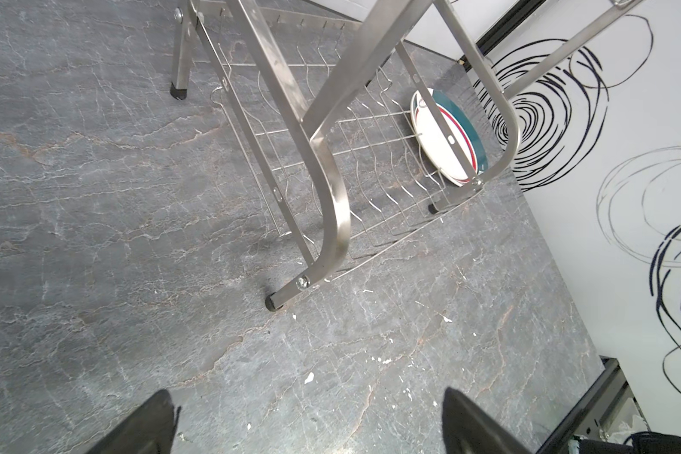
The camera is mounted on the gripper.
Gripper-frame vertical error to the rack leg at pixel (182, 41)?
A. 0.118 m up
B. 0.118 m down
A. 0.118 m up
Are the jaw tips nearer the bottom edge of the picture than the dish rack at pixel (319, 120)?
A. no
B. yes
B. yes
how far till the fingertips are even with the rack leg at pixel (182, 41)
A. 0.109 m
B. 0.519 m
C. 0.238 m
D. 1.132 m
C. 0.238 m
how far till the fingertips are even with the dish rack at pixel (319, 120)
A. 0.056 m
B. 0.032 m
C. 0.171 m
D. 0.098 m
D. 0.098 m
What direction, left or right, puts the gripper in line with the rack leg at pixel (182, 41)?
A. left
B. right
A. left
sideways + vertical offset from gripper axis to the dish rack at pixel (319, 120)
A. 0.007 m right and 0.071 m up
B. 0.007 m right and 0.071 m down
A. 0.007 m right and 0.071 m up
